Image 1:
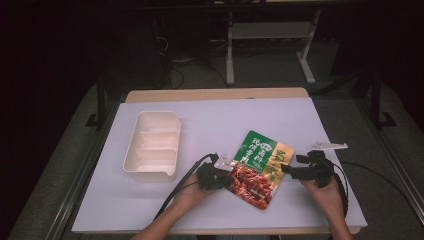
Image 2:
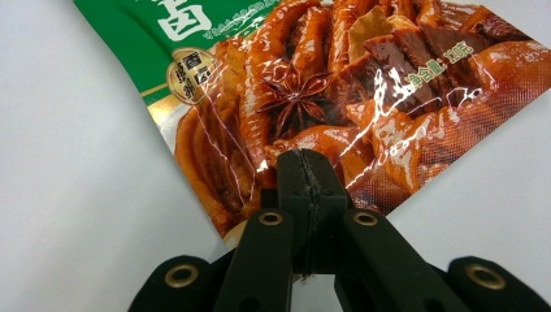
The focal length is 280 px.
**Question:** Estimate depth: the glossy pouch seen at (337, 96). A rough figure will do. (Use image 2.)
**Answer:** ~117 millimetres

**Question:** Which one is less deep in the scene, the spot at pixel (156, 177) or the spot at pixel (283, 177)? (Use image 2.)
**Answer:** the spot at pixel (283, 177)

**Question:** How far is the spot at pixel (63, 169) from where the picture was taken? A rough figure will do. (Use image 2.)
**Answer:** ~117 millimetres

